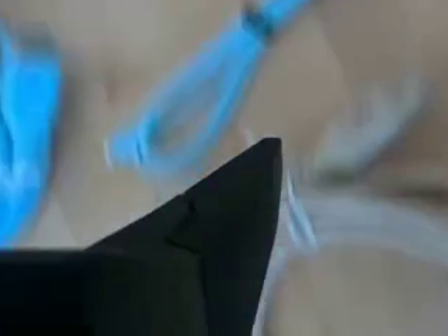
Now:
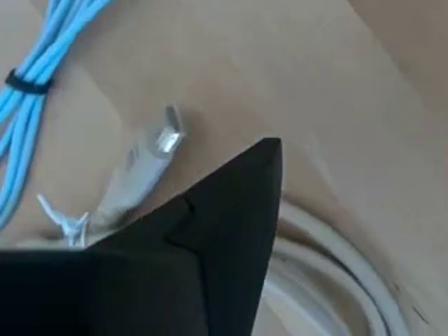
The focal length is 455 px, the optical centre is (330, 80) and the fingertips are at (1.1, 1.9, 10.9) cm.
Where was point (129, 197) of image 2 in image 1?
[352, 157]
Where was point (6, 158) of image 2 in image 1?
[217, 97]
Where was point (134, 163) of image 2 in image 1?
[365, 123]
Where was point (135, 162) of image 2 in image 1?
[367, 122]
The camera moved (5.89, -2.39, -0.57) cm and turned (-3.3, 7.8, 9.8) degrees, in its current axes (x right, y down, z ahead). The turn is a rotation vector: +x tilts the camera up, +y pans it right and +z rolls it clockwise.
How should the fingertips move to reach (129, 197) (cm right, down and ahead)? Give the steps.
In image 1: (352, 157)
Lens distortion: small
With the camera's turn undone = (352, 157) rotated by (3.3, -7.8, -9.8) degrees = (301, 131)
Disparity in x = 301 - 129 = 172 px
Pixels from centre = 301 - 330 = -29 px
Depth = (focal length * move right - pixels from centre * move ahead) / disparity = (455 * 5.89 - (-29) * (-0.57)) / 172 = (2679.95 - 16.53) / 172 = 2663.42 / 172 = 15.5 cm
Right of the camera = (x - centre x) * depth / focal length = (129 - 330) * 15.5 / 455 = -6.8 cm
Down from the camera = (y - centre y) * depth / focal length = (197 - 80) * 15.5 / 455 = 4.0 cm
From the fingertips = (right, down, depth) - fingertips = (-6.8, 4.0, 15.5) - (1.1, 1.9, 10.9) = (-7.9, 2.1, 4.6) cm
Between the fingers? no
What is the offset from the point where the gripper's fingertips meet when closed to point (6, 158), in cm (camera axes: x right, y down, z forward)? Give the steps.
In image 1: (217, 97)
Lens distortion: small
With the camera's turn undone = (217, 97) rotated by (3.3, -7.8, -9.8) degrees = (152, 96)
Disparity in x = 152 - 6 = 146 px
Pixels from centre = 152 - 330 = -178 px
Depth = (focal length * move right - pixels from centre * move ahead) / disparity = (455 * 5.89 - (-178) * (-0.57)) / 146 = (2679.95 - 101.46) / 146 = 2578.49 / 146 = 17.7 cm
Right of the camera = (x - centre x) * depth / focal length = (6 - 330) * 17.7 / 455 = -12.6 cm
Down from the camera = (y - centre y) * depth / focal length = (158 - 80) * 17.7 / 455 = 3.0 cm
From the fingertips = (right, down, depth) - fingertips = (-12.6, 3.0, 17.7) - (1.1, 1.9, 10.9) = (-13.7, 1.1, 6.8) cm
Between the fingers? no
